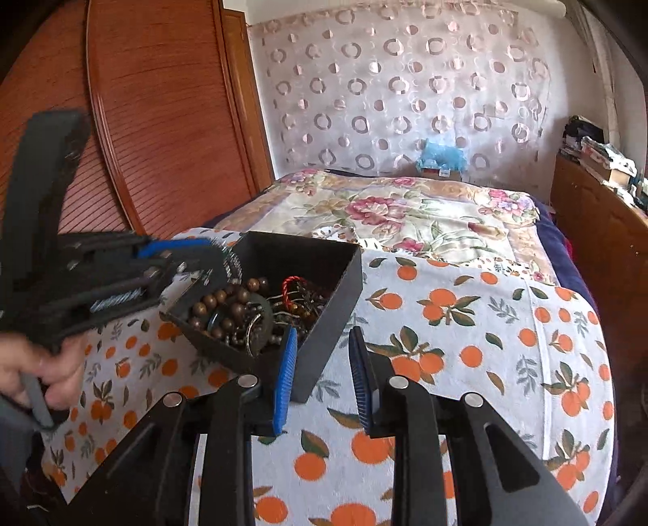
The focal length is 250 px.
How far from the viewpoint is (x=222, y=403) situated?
2.51 inches

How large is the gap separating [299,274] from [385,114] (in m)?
1.851

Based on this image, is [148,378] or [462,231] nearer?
[148,378]

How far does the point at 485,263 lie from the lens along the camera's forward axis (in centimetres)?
63.6

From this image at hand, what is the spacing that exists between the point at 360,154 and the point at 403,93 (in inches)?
25.26

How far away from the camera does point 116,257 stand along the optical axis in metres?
0.131

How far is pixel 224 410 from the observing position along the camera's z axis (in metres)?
0.061

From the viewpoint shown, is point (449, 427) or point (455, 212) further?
point (455, 212)

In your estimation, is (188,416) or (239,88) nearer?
(188,416)

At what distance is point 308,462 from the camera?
132mm

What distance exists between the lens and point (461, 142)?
146.4cm

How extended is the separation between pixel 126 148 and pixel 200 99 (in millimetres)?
435

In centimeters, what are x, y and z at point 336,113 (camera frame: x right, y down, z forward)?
(11.2, -127.1, 169.4)

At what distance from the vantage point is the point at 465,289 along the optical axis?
22.3 cm

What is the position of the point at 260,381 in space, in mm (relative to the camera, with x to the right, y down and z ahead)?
(-21, 36, 77)

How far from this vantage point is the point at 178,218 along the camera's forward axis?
906 mm

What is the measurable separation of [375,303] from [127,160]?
0.945m

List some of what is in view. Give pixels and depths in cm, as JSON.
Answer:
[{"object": "orange-print cloth", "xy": [466, 324], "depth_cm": 19.5}, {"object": "black box", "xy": [344, 299], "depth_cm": 19.5}]
